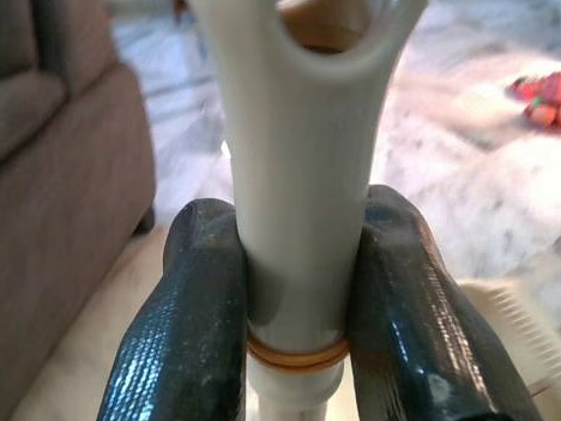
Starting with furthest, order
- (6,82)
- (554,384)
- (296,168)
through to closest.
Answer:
(6,82)
(554,384)
(296,168)

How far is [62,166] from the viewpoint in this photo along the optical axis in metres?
0.830

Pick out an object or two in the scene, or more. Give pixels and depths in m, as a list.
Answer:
- cream broom handle (301,137): 0.064 m

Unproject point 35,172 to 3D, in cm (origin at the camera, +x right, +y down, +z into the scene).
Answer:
(-40.7, -6.4, 78.8)

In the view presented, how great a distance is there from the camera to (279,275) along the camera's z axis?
0.079m

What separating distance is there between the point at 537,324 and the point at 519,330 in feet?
0.048

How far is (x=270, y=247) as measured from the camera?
0.076 m

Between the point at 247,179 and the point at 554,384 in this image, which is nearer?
the point at 247,179

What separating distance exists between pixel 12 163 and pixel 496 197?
1.055 m

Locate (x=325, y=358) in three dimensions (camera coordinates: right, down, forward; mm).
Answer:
(8, 28, 94)

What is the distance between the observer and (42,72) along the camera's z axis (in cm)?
82.9

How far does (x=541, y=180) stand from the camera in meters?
1.232

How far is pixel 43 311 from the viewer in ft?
2.725

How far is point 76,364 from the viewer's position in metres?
0.970

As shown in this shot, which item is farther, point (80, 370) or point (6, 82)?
point (80, 370)

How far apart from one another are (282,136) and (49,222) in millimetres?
848

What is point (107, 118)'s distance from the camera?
0.925 meters

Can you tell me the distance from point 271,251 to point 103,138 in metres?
0.918
